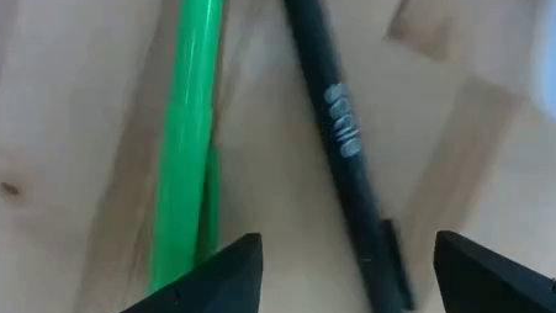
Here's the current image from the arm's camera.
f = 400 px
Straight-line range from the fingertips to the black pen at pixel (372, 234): 0.3 inches.
